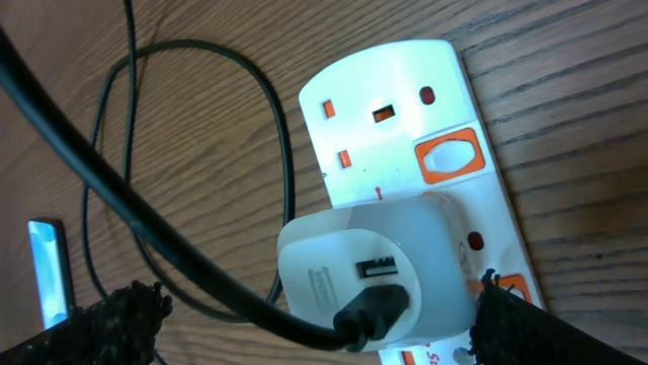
Prompt: How far are you from the phone? Measure from the fingertips. Answer in a sentence.
Response: I estimate 0.398 metres.

